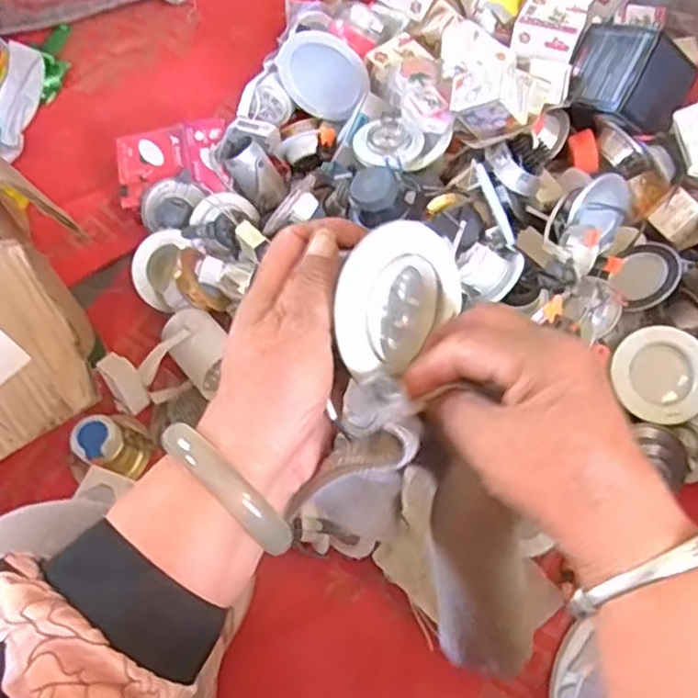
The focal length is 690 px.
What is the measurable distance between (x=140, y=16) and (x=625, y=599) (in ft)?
4.242

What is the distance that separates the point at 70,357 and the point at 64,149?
64.0cm

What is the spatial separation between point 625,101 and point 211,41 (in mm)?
703

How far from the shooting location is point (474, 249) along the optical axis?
2.626ft

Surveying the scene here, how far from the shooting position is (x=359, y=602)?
2.549 feet

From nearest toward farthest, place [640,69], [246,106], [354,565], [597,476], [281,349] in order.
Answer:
[597,476], [281,349], [354,565], [640,69], [246,106]

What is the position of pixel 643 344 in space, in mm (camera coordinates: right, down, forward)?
(345, -5, 812)

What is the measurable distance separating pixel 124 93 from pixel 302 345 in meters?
1.013

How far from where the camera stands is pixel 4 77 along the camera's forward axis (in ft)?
3.401

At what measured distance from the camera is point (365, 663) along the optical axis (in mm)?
752

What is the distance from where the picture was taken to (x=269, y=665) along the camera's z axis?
753 millimetres

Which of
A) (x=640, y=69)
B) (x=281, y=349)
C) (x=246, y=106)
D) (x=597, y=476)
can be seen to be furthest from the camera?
(x=246, y=106)

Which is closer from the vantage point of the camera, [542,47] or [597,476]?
[597,476]

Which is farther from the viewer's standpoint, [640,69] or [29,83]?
[29,83]

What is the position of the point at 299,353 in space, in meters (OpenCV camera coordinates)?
(-0.021, 0.002, 0.295)

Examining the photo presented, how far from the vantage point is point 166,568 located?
10.94 inches

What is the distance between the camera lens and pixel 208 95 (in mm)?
1167

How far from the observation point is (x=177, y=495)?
29.0 cm

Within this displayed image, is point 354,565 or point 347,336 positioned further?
point 354,565

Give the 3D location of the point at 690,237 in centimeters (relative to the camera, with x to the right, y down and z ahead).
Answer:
(44.4, -14.5, 90.1)

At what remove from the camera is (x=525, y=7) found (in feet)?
3.171

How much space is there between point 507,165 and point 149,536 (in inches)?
27.41

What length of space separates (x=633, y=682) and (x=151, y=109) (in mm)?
1114
